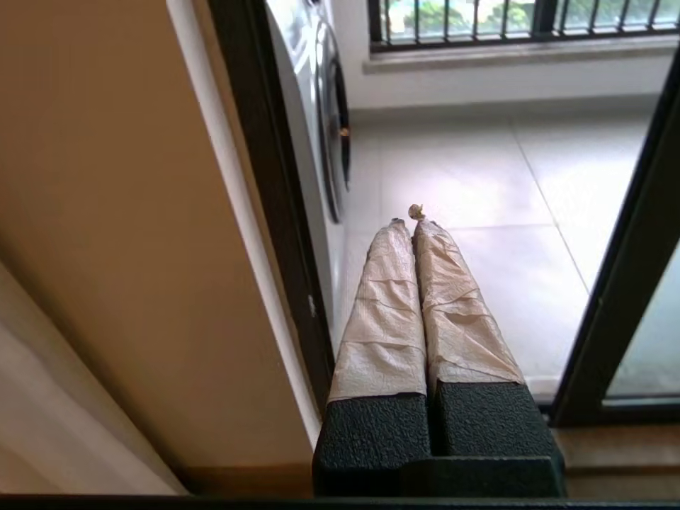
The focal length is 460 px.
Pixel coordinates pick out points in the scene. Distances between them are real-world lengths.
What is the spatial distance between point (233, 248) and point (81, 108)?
20.1 centimetres

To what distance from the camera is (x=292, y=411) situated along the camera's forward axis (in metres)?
0.770

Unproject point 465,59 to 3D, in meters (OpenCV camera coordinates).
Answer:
(0.522, -0.816, 1.895)

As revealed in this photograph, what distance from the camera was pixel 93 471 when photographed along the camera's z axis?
0.634m

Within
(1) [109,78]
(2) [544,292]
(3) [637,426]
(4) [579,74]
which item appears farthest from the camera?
(4) [579,74]

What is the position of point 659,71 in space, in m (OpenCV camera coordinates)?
(1.335, -0.768, 1.834)

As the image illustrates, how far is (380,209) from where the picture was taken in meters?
1.700

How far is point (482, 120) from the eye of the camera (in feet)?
6.555

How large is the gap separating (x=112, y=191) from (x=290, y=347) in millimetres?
354

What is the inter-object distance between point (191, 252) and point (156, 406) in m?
0.353

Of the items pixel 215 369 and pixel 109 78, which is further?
pixel 215 369

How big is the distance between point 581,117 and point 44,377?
2.058m

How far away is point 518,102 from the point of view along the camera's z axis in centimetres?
197.9

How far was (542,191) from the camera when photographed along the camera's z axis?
1.602 meters

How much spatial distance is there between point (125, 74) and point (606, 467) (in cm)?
102.4

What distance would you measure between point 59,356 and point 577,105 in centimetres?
211.0

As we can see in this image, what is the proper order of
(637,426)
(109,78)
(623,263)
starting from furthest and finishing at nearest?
(637,426), (623,263), (109,78)

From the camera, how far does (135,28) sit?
1.321 ft

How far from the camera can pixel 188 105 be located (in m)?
0.433

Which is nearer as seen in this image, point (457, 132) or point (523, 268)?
point (523, 268)

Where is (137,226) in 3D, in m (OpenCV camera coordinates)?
(-0.227, -0.032, 0.531)

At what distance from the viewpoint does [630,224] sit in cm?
60.4

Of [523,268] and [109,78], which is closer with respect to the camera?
[109,78]
